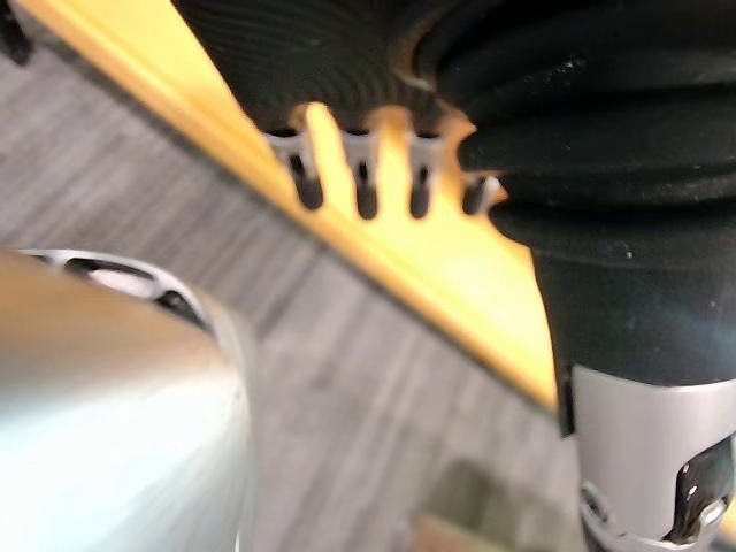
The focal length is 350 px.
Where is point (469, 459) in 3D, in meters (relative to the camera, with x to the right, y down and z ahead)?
(0.175, 0.334, 0.668)

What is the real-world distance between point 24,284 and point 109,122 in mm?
495

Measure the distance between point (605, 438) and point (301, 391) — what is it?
50.9 cm

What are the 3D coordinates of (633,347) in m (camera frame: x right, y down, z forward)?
(0.045, 0.011, 0.062)

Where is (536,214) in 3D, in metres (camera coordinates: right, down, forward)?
(0.028, -0.013, 0.063)

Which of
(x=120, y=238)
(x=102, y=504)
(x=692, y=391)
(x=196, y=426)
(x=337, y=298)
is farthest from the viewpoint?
(x=337, y=298)

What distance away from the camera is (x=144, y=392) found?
0.10 meters

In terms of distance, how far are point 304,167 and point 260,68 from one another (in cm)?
5.8

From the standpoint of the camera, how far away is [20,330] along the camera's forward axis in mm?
97

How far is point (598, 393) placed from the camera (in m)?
0.07

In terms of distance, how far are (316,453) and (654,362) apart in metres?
0.55

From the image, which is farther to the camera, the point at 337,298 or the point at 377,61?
the point at 337,298

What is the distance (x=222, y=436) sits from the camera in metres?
0.13

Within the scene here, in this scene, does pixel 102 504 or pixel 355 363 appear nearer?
pixel 102 504

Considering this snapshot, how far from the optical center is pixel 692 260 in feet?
0.16

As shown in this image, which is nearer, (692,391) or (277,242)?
(692,391)

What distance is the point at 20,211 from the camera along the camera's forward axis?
0.42 metres

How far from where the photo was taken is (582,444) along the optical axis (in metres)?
0.08

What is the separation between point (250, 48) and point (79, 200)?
51.8 cm

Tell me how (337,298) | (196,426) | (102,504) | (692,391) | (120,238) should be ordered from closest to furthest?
(692,391), (102,504), (196,426), (120,238), (337,298)

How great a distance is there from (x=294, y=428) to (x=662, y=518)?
515 mm

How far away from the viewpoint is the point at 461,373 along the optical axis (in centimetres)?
68.8

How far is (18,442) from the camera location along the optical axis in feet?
0.25
